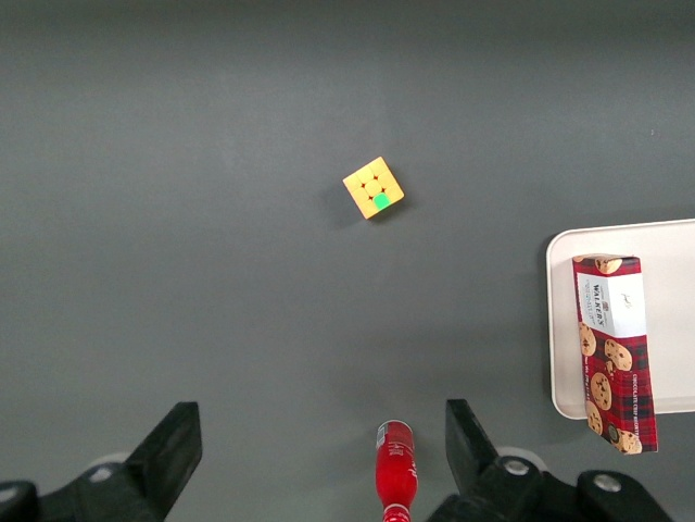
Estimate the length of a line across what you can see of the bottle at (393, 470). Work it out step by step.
True size ≈ 5.0 cm
Edges: (375, 470), (416, 470)
Size in the image = 416 − 375 = 41 px
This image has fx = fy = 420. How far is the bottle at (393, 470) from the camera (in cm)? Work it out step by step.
Distance = focal length × true size ÷ size in the image = 420 × 5.0 ÷ 41 = 51.2 cm
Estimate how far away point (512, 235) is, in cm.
57.0
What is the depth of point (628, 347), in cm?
49.5
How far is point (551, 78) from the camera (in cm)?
54.1
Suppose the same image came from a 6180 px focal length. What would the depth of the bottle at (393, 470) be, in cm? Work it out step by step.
Distance = focal length × true size ÷ size in the image = 6180 × 5.0 ÷ 41 = 753.7 cm
